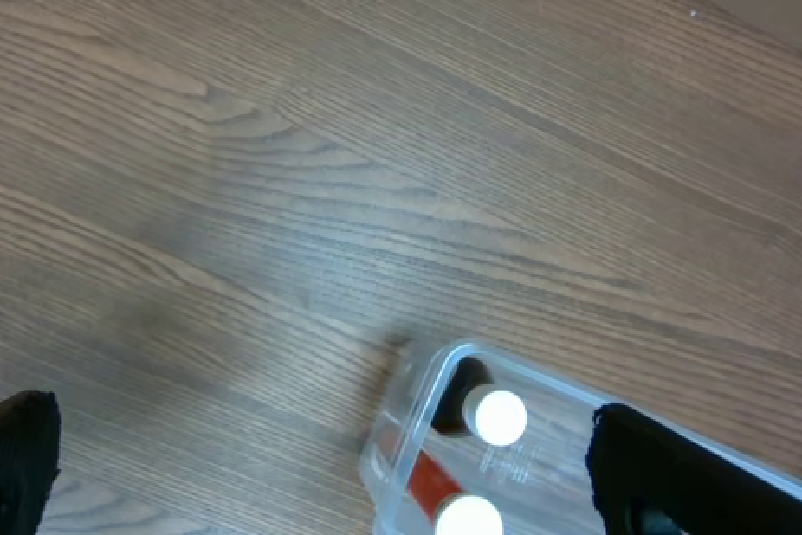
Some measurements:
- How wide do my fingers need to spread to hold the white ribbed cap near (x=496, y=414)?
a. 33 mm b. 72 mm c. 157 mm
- a.
